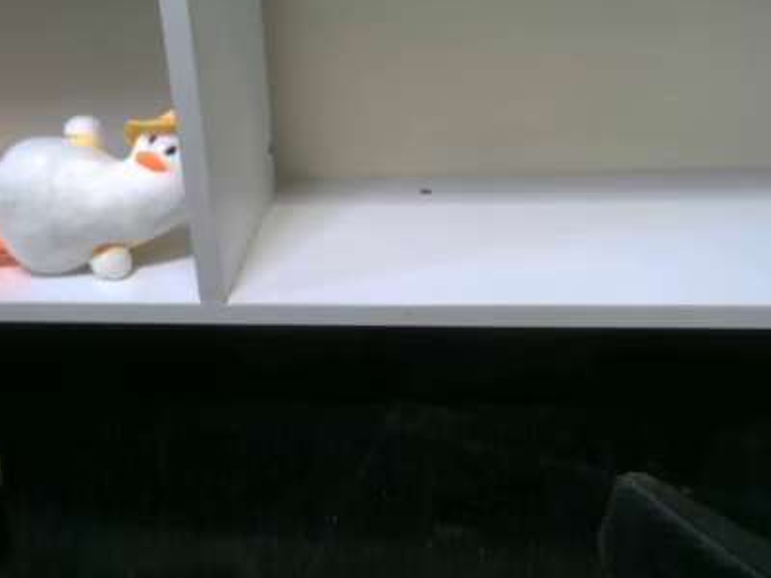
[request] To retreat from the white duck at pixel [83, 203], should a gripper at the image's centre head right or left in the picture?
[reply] Right.
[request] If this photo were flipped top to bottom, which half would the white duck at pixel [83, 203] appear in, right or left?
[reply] Left.
